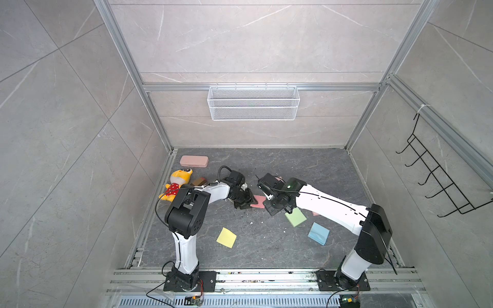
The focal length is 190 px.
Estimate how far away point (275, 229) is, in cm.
89.1
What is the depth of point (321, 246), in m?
0.845
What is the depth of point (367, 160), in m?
1.108
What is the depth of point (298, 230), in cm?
89.2
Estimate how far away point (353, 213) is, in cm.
47.2
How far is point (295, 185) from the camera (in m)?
0.579
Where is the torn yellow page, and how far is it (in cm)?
(226, 237), 86.7 cm
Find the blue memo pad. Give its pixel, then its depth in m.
(320, 234), 0.866 m
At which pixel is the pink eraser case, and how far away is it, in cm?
(200, 161), 112.6 cm
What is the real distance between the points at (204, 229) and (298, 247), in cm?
44.2
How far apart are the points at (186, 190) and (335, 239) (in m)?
0.712
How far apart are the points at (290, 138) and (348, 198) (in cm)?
48.9
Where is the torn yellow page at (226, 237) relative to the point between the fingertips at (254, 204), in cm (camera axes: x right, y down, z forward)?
-13.3, 13.5, -8.9
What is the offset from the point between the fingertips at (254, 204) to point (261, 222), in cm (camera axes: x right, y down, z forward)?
2.9, 7.9, -4.8
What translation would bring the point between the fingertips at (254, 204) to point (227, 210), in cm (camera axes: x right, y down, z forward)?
-14.1, 3.1, -0.3
